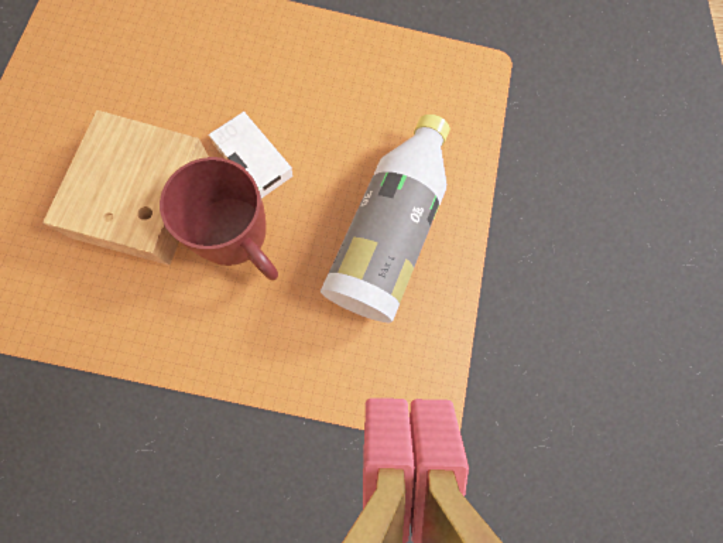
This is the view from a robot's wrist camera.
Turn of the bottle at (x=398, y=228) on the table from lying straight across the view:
67°
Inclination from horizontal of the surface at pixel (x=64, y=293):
0°
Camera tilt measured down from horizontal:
76°
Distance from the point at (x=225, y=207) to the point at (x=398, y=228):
166 millimeters
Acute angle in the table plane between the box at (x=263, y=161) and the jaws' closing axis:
49°
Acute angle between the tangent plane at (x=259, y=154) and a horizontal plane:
0°
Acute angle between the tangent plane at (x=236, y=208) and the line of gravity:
89°
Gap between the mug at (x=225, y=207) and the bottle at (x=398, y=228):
36 millimeters
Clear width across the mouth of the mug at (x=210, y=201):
70 millimeters
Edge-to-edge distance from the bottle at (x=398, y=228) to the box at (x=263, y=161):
73 millimeters
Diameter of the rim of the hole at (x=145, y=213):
12 millimeters
